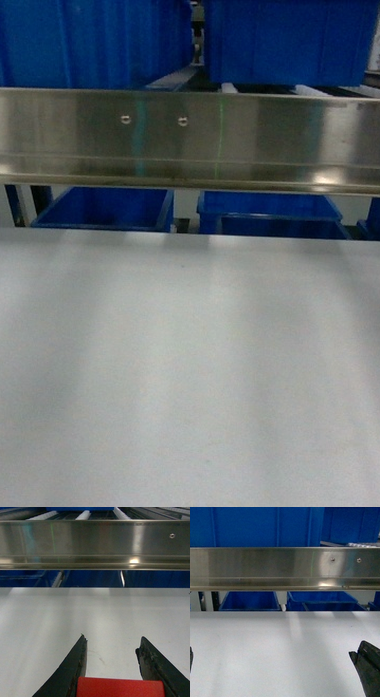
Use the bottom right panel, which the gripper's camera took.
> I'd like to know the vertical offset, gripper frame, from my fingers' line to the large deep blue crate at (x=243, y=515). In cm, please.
2.7 cm up
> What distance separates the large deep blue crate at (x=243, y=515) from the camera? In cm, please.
40.7 cm
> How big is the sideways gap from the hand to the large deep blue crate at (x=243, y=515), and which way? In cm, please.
3.7 cm left
